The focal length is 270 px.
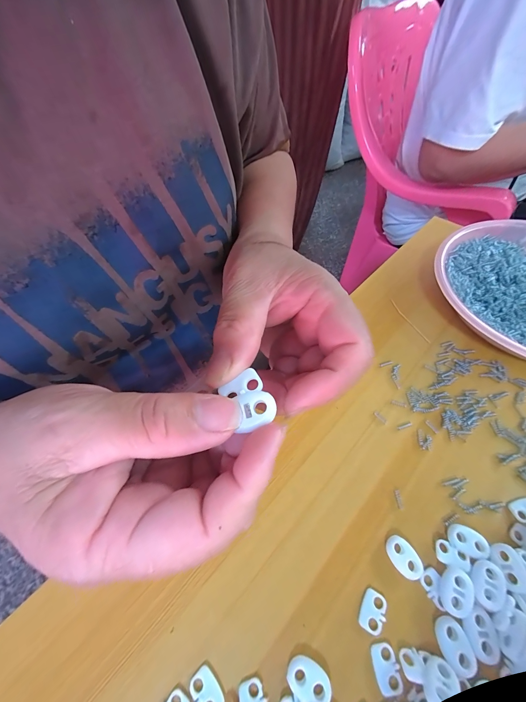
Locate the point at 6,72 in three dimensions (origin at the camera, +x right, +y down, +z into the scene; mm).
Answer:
(-108, -117, 112)

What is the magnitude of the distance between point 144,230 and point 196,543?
0.164 meters

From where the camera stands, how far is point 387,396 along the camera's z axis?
0.734 ft

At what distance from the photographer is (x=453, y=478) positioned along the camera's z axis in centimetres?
18.5

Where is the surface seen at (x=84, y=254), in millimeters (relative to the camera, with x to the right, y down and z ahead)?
(-102, -55, 151)

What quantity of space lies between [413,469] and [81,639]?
9.04 inches

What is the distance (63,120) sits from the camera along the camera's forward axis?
0.128 meters

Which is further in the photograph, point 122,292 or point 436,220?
point 436,220

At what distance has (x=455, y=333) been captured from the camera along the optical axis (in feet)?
0.831

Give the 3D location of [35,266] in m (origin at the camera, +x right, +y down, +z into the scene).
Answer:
(-0.117, -0.044, 0.137)

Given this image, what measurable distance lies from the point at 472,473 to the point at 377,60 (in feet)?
2.715

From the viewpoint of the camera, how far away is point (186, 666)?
0.144 metres

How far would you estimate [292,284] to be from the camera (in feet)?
0.430

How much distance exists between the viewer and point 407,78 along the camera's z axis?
0.684 metres

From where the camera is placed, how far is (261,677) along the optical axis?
0.140 m

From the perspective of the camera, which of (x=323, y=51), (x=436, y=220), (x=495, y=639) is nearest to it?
(x=495, y=639)

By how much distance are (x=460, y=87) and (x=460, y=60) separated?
0.037 metres

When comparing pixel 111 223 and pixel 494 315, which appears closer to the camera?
pixel 111 223

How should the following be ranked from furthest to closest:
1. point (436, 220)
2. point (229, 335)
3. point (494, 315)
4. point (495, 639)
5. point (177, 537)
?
point (436, 220)
point (494, 315)
point (495, 639)
point (229, 335)
point (177, 537)

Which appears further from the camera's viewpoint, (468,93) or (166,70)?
(468,93)

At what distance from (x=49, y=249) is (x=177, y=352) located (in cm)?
10.3

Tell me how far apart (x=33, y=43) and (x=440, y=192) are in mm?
589

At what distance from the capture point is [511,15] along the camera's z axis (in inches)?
13.07
